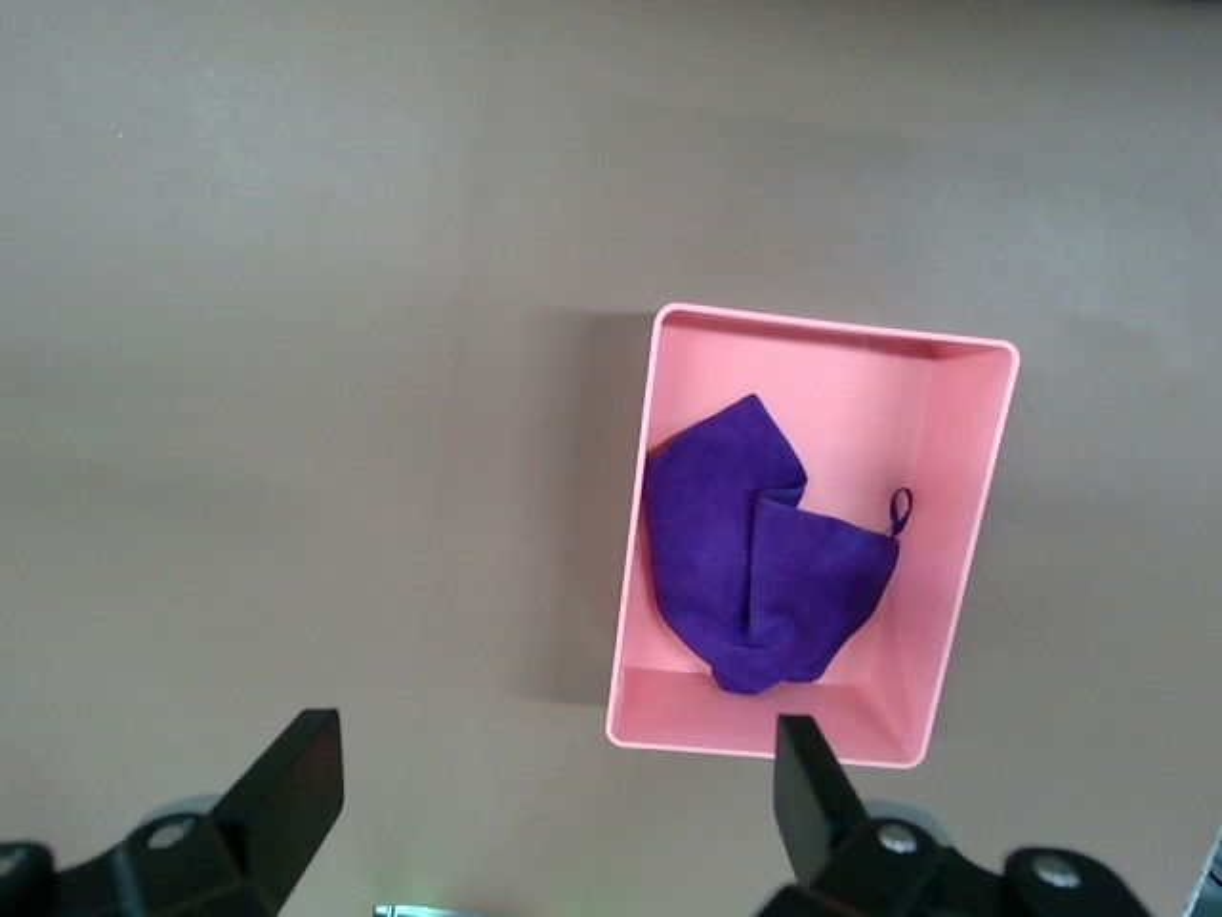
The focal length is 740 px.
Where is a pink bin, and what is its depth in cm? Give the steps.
Position in the image: (884, 409)
Edges: (630, 522), (969, 562)
Size in the image = √((969 − 630)² + (562 − 522)²) = 341 px
True size ≈ 25.3 cm
Distance from the camera = focal length × true size / size in the image = 740 × 25.3 / 341 = 54.9 cm
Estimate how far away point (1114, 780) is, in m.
0.667
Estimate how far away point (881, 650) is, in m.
0.617
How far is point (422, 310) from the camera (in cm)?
55.8
